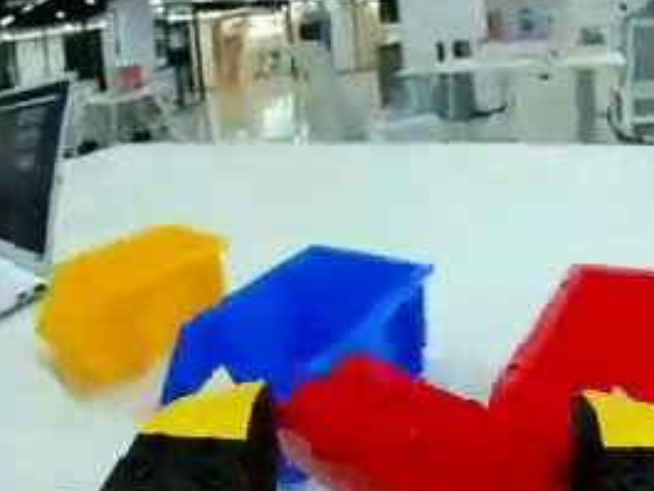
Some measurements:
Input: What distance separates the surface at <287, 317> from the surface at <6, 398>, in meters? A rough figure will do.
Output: Best guess: 0.27 m.
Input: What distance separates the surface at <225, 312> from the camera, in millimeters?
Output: 350 mm, roughly.
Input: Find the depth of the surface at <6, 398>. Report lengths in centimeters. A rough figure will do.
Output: 38 cm.
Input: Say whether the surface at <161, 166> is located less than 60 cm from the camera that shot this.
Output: Nope.
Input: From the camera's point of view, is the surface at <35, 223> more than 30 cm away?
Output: Yep.
